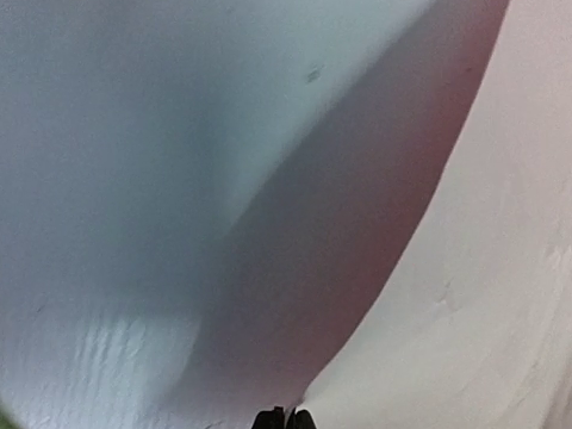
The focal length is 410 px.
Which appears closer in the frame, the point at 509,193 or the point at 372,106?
the point at 372,106

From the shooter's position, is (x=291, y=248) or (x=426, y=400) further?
(x=426, y=400)

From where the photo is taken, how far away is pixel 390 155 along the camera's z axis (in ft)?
0.393

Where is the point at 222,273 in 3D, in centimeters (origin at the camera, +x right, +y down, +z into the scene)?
(-1.7, 1.6, 10.8)

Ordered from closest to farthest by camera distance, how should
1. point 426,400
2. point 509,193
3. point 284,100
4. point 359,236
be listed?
point 284,100 → point 359,236 → point 509,193 → point 426,400

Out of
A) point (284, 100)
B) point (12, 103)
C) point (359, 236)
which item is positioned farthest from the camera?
point (359, 236)

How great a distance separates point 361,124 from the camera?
111 millimetres

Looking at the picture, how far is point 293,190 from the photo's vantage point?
0.108m

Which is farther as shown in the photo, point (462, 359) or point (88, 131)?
point (462, 359)

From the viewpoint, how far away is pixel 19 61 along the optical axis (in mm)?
67

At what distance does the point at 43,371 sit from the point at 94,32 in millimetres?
87

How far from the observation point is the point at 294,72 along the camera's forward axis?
9.6 centimetres

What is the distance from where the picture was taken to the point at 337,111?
0.347 ft

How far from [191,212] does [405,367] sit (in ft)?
0.380

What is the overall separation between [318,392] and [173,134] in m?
0.103

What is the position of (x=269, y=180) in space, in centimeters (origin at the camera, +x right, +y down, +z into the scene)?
(-0.4, -0.9, 10.4)

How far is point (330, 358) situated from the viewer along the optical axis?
0.466 feet

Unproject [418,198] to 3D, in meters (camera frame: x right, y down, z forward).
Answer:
(0.045, -0.005, 0.132)

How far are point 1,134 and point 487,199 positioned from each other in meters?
0.164

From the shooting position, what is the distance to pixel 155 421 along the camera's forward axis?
11.6 centimetres

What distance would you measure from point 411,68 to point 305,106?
0.038 m

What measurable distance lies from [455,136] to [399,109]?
0.029m

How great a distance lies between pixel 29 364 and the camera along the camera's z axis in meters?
0.089
